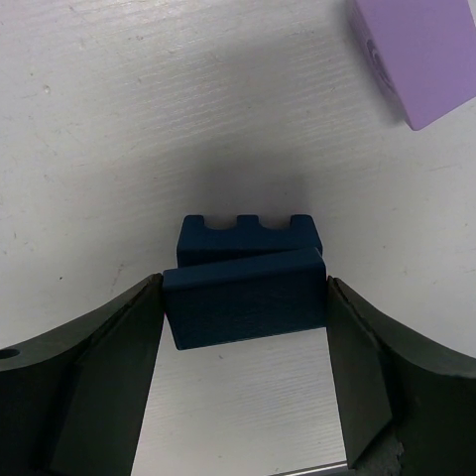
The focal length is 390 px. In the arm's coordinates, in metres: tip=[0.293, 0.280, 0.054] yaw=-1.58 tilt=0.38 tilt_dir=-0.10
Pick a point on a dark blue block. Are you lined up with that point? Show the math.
Dark blue block: pixel (268, 295)
Spot straight below the gripper: (246, 287)
Error right in the image ~ 0.008 m
Error up in the image ~ 0.001 m
Image right, in the arm's axes = (cos(yaw), sin(yaw)) = (cos(-1.58), sin(-1.58)) = (-0.009, -1.000)
Image up, in the arm's axes = (-sin(yaw), cos(yaw)) = (1.000, -0.009)
Move = error right * image right + error up * image up = 0.008 * (-0.009, -1.000) + 0.001 * (1.000, -0.009) = (0.001, -0.008) m
Goal = tip + move = (0.293, 0.280) + (0.001, -0.008) = (0.294, 0.272) m
Distance to move = sqrt(0.001**2 + (-0.008)**2) = 0.008 m
Lined up (within 0.02 m)? 0.008 < 0.02, so yes
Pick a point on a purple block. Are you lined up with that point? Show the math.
Purple block: pixel (422, 49)
Spot straight below the gripper: (246, 287)
Error right in the image ~ 0.059 m
Error up in the image ~ 0.082 m
Image right, in the arm's axes = (cos(yaw), sin(yaw)) = (cos(-1.58), sin(-1.58)) = (-0.009, -1.000)
Image up, in the arm's axes = (-sin(yaw), cos(yaw)) = (1.000, -0.009)
Move = error right * image right + error up * image up = 0.059 * (-0.009, -1.000) + 0.082 * (1.000, -0.009) = (0.081, -0.060) m
Goal = tip + move = (0.293, 0.280) + (0.081, -0.060) = (0.374, 0.220) m
Distance to move = sqrt(0.081**2 + (-0.060)**2) = 0.101 m
Lined up (within 0.02 m)? 0.101 >= 0.02, so no
